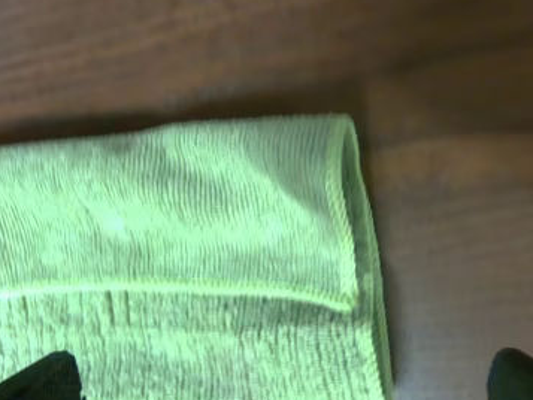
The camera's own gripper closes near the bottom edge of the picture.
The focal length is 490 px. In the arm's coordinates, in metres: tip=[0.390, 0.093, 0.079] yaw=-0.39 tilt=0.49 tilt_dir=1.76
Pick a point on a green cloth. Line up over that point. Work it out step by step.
Green cloth: at (160, 250)
Where the gripper would land: (337, 308)
Offset right in the picture ≈ -0.069 m
Offset up in the picture ≈ 0.017 m
Picture right, in the arm's axes = (cos(yaw), sin(yaw)) = (cos(-0.39), sin(-0.39)) = (0.925, -0.380)
Picture up, in the arm's axes = (-sin(yaw), cos(yaw)) = (0.380, 0.925)
Move = offset right × picture right + offset up × picture up = -0.069 × (0.925, -0.380) + 0.017 × (0.380, 0.925) = (-0.057, 0.042) m
Goal = tip + move = (0.390, 0.093) + (-0.057, 0.042) = (0.333, 0.135) m
Length of the move = √((-0.057)² + 0.042²) = 0.071 m
Lined up before moving (within 0.02 m)? 0.071 ≥ 0.02, so no
